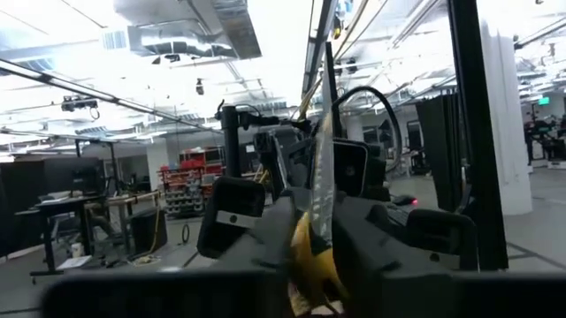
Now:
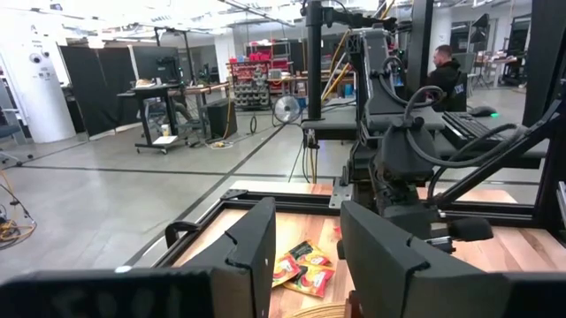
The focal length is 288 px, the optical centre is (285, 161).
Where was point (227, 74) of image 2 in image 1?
[158, 182]
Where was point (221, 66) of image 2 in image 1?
[153, 174]
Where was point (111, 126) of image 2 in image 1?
[4, 253]
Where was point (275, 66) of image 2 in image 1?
[209, 171]
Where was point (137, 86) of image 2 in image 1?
[44, 201]
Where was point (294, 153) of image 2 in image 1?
hidden
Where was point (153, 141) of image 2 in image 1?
[57, 266]
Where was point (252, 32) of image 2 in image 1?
[186, 140]
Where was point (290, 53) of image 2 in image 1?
[224, 158]
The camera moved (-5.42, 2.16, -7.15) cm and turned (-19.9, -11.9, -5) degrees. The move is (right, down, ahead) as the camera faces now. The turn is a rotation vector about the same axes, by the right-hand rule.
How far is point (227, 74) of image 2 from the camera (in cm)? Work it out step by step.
Match in image 1: (158, 182)
Lens distortion: small
With the camera's turn undone = (158, 182) rotated by (19.9, 11.9, 5) degrees = (224, 73)
Parallax in x = 224 - 227 = -3 px, too small to triangulate
Estimated depth ≈ 524.9 cm
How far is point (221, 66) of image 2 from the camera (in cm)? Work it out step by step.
Match in image 1: (153, 174)
Lens distortion: small
With the camera's turn undone = (153, 174) rotated by (19.9, 11.9, 5) degrees = (219, 65)
Parallax in x = 219 - 221 = -2 px, too small to triangulate
Estimated depth ≈ 524.9 cm
